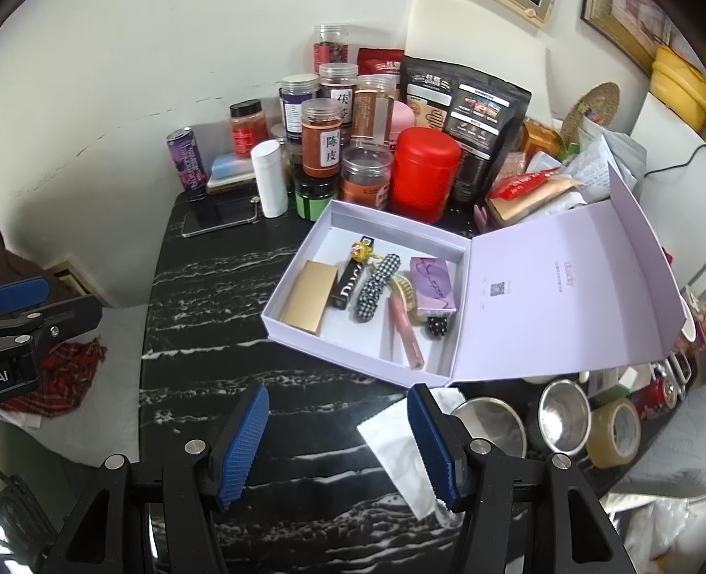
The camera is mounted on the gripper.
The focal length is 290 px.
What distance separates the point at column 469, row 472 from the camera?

Its depth is about 6.4 cm.

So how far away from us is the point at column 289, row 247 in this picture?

Somewhere near 45.2 cm.

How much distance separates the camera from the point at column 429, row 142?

Estimated at 38.7 cm.

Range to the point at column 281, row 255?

Looks like 44.1 cm.

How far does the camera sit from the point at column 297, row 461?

Estimated at 27.4 cm.

